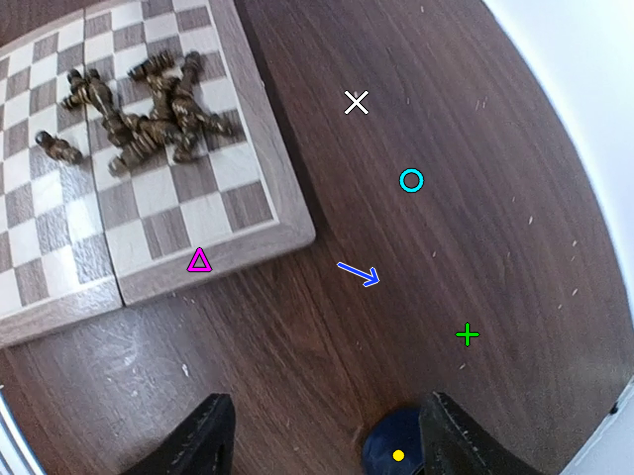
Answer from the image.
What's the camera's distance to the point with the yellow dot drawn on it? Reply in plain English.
Somewhere near 190 mm.
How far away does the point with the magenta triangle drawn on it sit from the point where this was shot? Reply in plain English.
About 213 mm from the camera.
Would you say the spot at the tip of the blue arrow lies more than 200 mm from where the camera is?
Yep
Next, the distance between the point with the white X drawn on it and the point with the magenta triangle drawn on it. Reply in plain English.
192 mm
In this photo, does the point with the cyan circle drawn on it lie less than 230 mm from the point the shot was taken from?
Nope
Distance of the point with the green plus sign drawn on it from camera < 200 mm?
Nope
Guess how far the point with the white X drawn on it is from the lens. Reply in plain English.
Approximately 288 mm.
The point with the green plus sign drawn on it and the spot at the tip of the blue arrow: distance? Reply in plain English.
Estimated: 103 mm.
